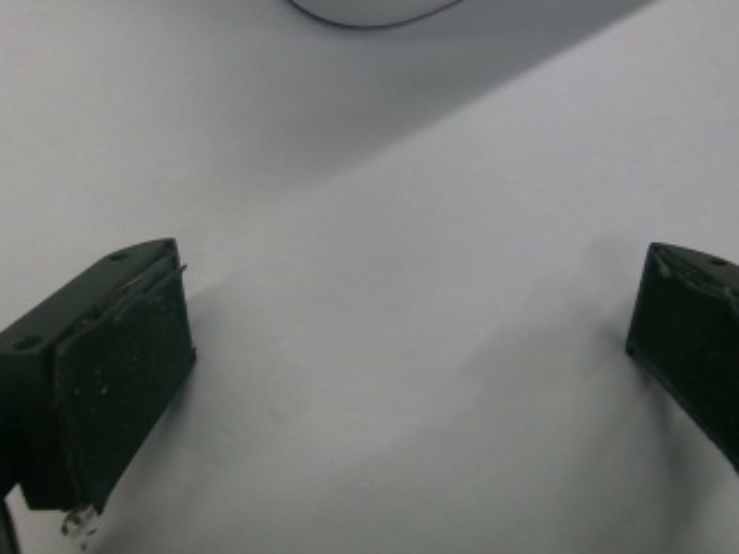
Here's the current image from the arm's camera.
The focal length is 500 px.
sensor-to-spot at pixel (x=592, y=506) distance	0.085 m
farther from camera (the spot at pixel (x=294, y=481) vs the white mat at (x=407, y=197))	the white mat at (x=407, y=197)
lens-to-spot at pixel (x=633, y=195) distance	0.112 m
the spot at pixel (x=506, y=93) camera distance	0.123 m
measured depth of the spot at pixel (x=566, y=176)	0.113 m
